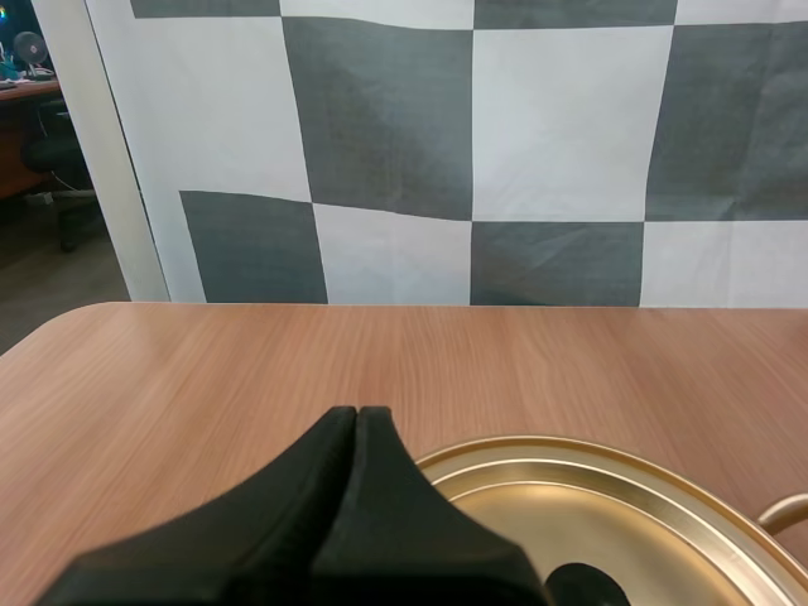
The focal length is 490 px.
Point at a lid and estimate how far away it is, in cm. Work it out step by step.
Pixel: (631, 524)
Opposite edges: (603, 571), (630, 455)
Apparent span = √((630 − 603)² + (571 − 455)²) = 119 px
Physical span ≈ 4.6 cm
Depth = focal length × physical span / apparent span = 490 × 4.6 / 119 = 18.9 cm
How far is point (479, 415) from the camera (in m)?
0.328
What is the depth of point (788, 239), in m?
0.430
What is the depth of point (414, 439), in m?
0.310
